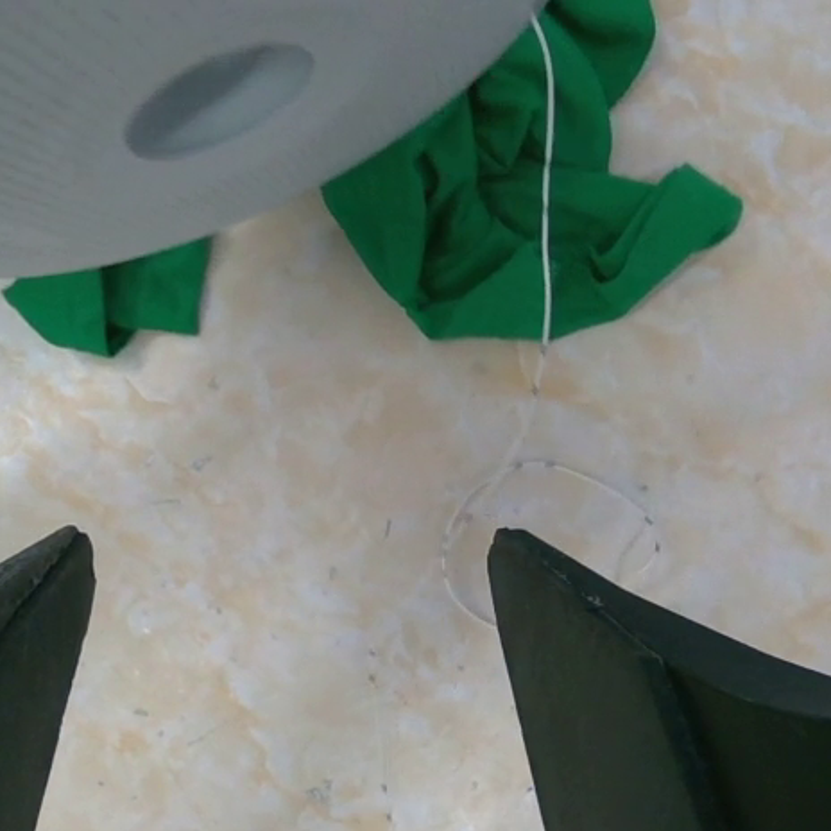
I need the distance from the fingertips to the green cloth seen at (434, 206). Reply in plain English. Right now, the green cloth seen at (434, 206) is 0.226 m from the gripper tips.
